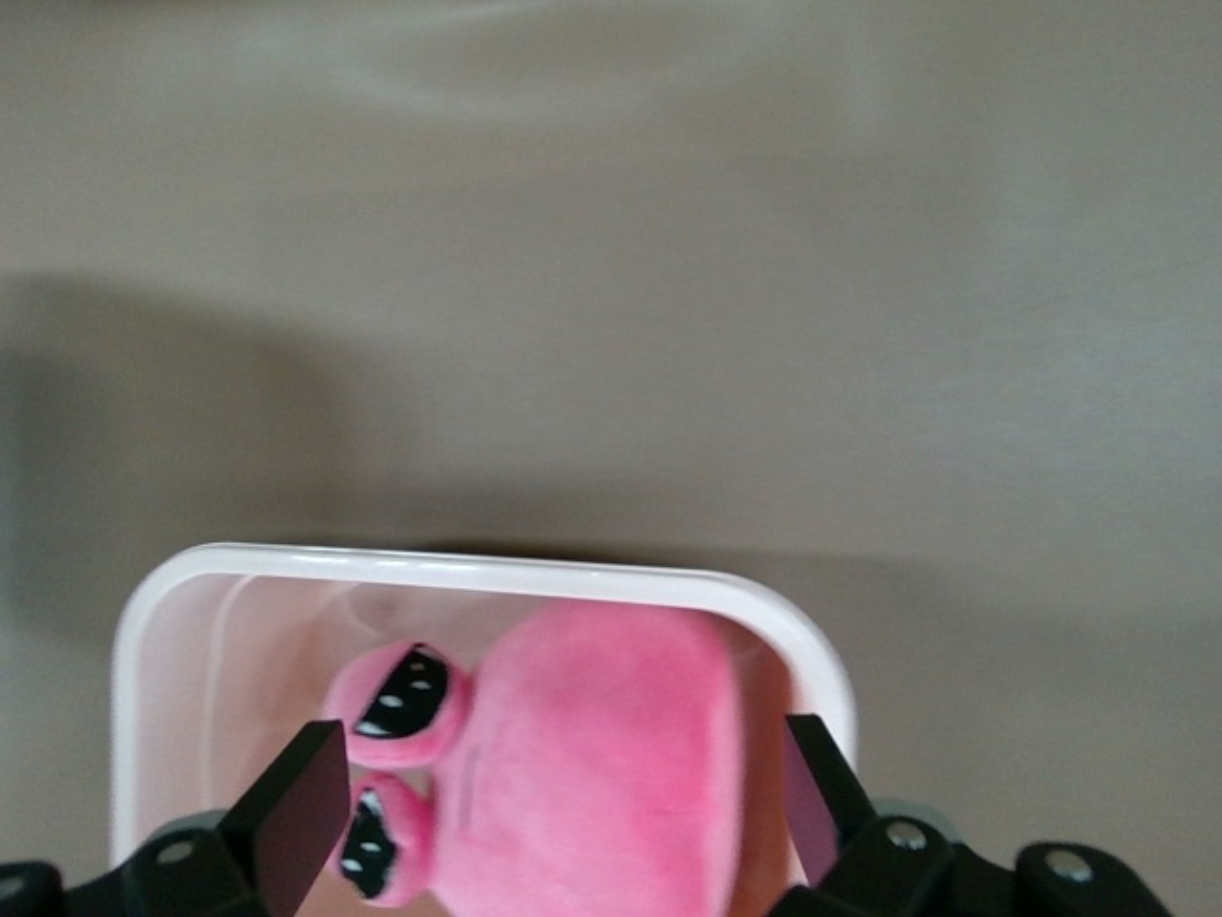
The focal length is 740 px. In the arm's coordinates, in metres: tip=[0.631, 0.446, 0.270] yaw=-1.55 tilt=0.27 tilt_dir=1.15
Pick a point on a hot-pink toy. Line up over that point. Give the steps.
Hot-pink toy: pixel (587, 797)
Going straight down, the gripper lands at: (706, 564)
Error right in the picture ≈ -0.034 m
Error up in the picture ≈ -0.077 m
Picture right, in the arm's axes = (cos(yaw), sin(yaw)) = (cos(-1.55), sin(-1.55)) = (0.021, -1.000)
Picture up, in the arm's axes = (-sin(yaw), cos(yaw)) = (1.000, 0.021)
Move = error right * picture right + error up * picture up = -0.034 * (0.021, -1.000) + (-0.077) * (1.000, 0.021) = (-0.078, 0.032) m
Target = tip + move = (0.631, 0.446) + (-0.078, 0.032) = (0.553, 0.478) m
Distance to move = sqrt((-0.078)^2 + 0.032^2) = 0.084 m
Lined up before the move (within 0.02 m)? 0.084 >= 0.02, so no
